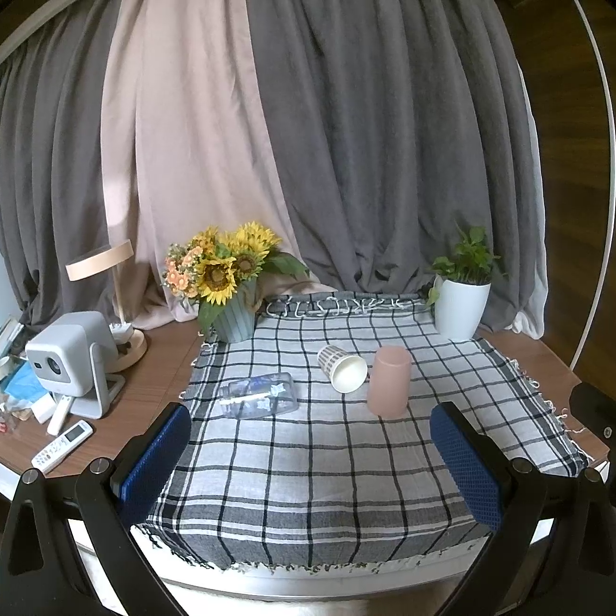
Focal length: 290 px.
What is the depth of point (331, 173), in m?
0.611
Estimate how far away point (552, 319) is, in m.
0.567
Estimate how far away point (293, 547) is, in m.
0.280
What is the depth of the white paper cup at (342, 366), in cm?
52.5
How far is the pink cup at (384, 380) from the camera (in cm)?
46.4
